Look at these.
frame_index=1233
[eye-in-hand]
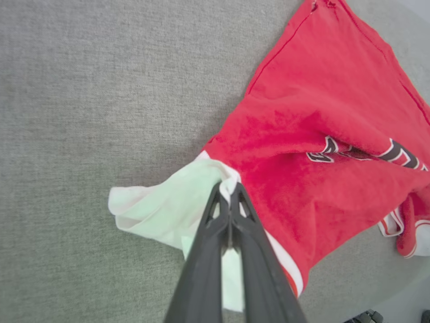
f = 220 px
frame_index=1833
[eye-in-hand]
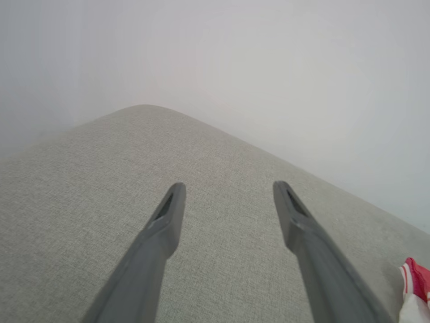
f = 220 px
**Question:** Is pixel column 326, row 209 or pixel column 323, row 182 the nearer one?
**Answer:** pixel column 326, row 209

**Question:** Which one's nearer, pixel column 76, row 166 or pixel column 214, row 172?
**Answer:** pixel column 76, row 166

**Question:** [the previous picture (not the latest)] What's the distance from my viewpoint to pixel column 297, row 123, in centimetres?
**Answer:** 15

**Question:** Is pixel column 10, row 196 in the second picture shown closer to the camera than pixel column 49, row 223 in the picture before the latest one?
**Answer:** No

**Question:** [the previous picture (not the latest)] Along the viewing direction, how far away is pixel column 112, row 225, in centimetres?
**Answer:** 13

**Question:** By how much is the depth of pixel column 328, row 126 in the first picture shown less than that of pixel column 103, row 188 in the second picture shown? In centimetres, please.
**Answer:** 11

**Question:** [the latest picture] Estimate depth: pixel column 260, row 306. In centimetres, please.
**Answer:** 21

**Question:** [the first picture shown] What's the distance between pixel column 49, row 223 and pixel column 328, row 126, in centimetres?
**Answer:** 18

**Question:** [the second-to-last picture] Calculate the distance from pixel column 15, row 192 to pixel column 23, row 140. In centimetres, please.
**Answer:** 3

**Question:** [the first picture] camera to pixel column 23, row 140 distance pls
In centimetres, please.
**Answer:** 12

